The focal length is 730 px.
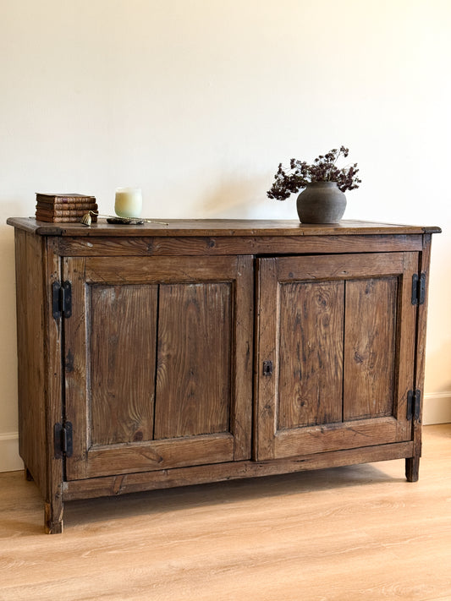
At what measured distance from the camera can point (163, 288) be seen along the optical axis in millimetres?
2234

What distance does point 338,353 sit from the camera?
8.13 feet

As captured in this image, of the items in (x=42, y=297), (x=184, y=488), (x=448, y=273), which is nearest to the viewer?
(x=42, y=297)

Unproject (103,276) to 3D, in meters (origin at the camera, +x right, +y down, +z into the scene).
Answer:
(-0.36, -0.07, 2.15)

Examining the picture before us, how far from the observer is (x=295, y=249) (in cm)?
236

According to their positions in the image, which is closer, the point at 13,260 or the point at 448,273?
the point at 13,260

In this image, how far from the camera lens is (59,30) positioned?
2578 millimetres

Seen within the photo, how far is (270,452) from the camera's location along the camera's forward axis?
241 cm

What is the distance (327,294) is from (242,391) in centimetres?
43

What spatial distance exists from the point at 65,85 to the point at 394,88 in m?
1.37

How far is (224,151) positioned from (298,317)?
82 cm

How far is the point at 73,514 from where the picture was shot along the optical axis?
2.35 m

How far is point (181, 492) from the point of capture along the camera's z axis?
8.30ft

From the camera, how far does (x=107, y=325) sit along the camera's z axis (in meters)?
2.19

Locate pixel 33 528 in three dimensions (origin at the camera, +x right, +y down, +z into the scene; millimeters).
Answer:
(-585, 696, 2232)

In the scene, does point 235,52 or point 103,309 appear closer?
point 103,309

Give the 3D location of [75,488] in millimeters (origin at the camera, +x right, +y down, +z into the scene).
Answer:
(-452, 570, 2213)

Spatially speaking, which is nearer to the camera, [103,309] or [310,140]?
[103,309]

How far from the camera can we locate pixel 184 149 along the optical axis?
2.80 metres

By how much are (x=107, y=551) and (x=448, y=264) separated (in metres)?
2.00

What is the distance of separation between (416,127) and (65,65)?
1.49 m

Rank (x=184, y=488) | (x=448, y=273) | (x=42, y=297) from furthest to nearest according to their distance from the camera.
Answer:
(x=448, y=273) > (x=184, y=488) > (x=42, y=297)

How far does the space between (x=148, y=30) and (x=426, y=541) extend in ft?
6.51
